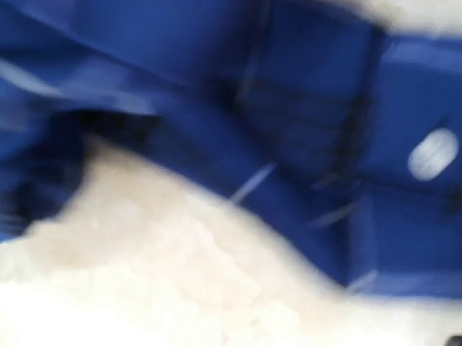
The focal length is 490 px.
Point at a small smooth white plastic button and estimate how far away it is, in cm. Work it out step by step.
Position in the image: (435, 153)
Endpoints: (421, 142), (446, 167)
Span in pixels = sqrt((446 - 421)^2 + (167 - 142)^2) = 35 px
Actual span ≈ 1.3 cm
Distance from the camera = focal length * actual span / span in pixels = 490 * 1.3 / 35 = 18.2 cm
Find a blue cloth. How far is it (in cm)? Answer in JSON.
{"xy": [366, 138], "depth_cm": 17.3}
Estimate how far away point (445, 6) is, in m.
0.179
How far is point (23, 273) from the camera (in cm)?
21.5
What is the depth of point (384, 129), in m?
0.172
